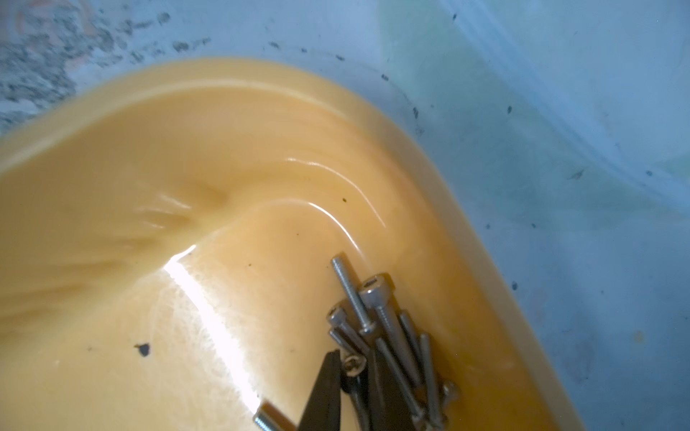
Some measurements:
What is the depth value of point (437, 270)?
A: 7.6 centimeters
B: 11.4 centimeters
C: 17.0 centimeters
B
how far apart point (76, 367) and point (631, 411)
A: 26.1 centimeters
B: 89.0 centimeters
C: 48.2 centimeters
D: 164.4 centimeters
A
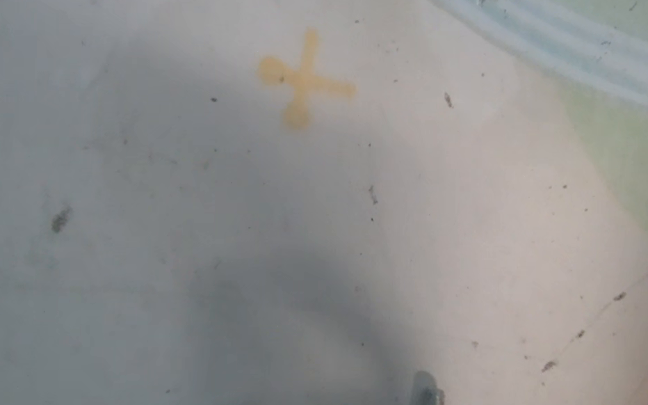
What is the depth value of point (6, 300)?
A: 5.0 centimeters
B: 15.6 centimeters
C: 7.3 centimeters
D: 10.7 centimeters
D
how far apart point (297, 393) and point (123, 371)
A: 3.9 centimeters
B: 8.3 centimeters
A
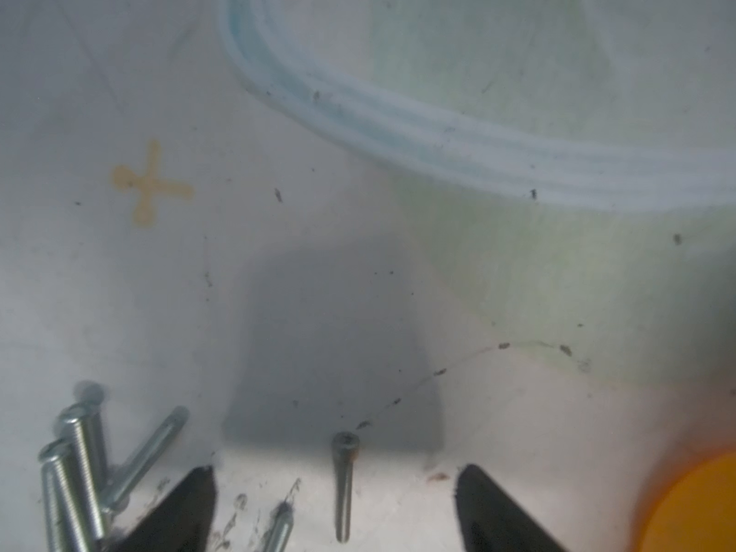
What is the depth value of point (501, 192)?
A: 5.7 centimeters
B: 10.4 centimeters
B
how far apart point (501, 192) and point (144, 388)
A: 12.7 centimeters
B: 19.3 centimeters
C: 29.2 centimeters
A
